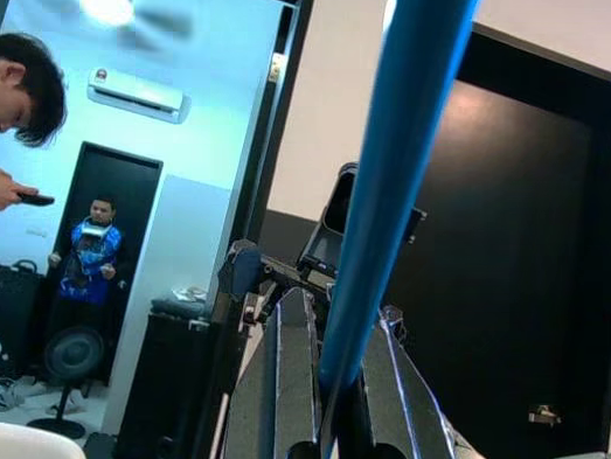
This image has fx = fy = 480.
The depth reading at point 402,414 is 2.8 inches.
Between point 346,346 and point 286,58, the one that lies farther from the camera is point 286,58.
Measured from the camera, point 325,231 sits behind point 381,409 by 9.7 inches.
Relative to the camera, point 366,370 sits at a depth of 3.0 inches.
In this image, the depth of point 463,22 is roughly 2.0 inches.
